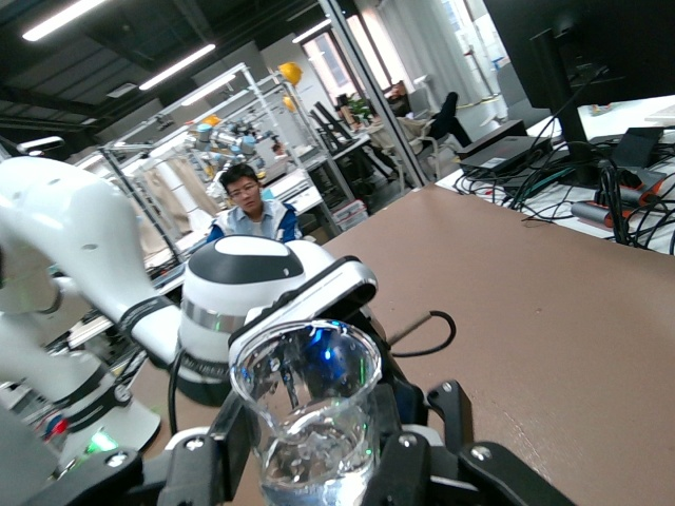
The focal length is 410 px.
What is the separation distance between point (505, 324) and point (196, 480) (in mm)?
602

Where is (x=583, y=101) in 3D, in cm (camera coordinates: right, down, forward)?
(52.3, -32.8, 86.7)

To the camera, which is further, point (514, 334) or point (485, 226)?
point (485, 226)

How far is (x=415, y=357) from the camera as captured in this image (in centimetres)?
66.4

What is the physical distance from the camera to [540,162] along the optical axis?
1047 mm

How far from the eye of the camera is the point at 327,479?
0.139 meters

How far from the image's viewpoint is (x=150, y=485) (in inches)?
4.10

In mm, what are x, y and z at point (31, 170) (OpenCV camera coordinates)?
(-354, -97, 464)

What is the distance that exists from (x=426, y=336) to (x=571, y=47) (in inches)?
25.87

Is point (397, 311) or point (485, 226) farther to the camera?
point (485, 226)

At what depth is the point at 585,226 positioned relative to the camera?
73.7 centimetres

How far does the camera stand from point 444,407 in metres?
0.255

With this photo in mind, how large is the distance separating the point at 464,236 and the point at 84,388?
869mm

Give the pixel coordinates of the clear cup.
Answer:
(308, 405)

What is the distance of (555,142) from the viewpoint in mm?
1102

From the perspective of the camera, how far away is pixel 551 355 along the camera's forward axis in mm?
521

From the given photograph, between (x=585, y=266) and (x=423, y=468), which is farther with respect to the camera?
(x=585, y=266)

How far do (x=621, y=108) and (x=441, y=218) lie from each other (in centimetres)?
61.3
